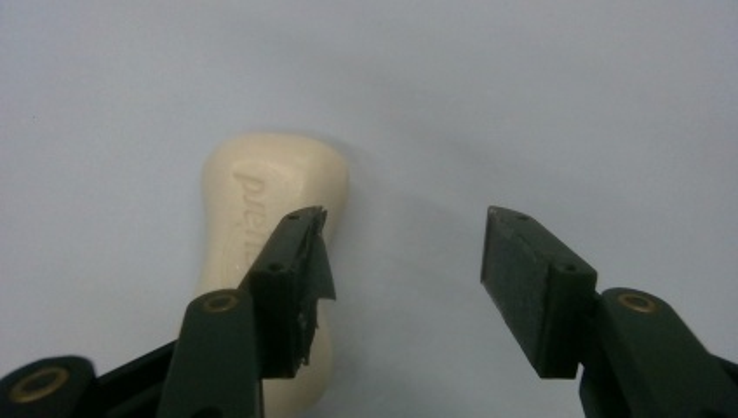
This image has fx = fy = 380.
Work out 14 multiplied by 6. 14 multiplied by 6 is 84.
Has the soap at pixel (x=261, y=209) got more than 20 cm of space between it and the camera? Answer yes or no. no
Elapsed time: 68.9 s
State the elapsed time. The elapsed time is 68.9 seconds.
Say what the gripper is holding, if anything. Nothing; its jaws are open and empty.
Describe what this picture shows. A dark two-fingered gripper is open above a plain pale surface, with a cream-coloured bar with raised or engraved lettering lying partly behind its left finger.
